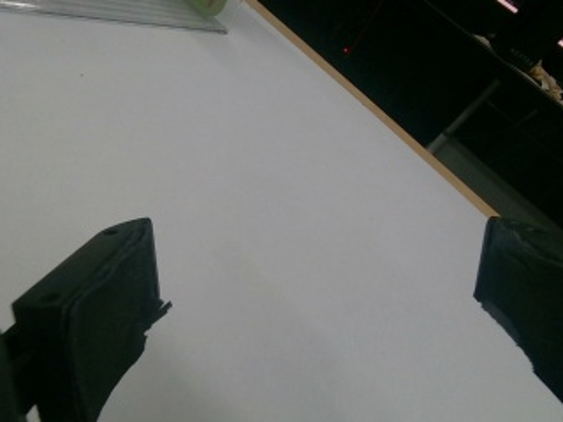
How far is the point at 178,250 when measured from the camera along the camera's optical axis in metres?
0.186

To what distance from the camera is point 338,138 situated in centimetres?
36.2

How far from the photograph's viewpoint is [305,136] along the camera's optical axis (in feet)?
1.083

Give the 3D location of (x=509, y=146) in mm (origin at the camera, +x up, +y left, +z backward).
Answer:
(263, -932, -1547)

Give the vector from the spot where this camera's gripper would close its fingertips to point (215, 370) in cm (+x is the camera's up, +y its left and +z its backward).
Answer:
(-5.8, 3.6, -4.3)

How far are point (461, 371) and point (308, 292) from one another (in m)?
0.109

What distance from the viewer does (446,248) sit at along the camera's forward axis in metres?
0.322

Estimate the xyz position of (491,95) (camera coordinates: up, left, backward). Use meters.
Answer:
(0.447, -0.815, -1.465)

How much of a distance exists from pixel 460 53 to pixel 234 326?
1085mm

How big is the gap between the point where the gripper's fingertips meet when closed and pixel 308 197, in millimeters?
160

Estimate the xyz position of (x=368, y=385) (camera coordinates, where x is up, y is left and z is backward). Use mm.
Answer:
(-87, -43, -188)

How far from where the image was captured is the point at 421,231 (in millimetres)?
320

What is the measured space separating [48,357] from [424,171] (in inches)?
16.12

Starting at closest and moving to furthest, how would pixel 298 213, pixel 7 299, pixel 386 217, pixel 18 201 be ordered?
pixel 7 299 → pixel 18 201 → pixel 298 213 → pixel 386 217

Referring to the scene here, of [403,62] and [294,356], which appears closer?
[294,356]

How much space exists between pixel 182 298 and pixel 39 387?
110 millimetres

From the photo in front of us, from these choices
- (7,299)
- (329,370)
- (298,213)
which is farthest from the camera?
(298,213)

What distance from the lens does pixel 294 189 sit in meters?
0.270

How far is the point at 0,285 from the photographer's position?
5.42 inches

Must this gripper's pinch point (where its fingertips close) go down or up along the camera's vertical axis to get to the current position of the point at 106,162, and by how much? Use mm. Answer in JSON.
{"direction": "up", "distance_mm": 32}

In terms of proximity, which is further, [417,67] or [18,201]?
[417,67]

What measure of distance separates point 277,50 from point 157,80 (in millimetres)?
206

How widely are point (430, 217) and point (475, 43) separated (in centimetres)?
86.0

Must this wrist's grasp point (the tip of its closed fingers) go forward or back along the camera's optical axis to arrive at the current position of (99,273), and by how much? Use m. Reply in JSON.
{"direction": "back", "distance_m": 0.045}

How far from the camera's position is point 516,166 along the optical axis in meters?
1.559

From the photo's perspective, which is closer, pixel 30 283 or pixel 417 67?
pixel 30 283

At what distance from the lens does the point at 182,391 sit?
14.4 cm
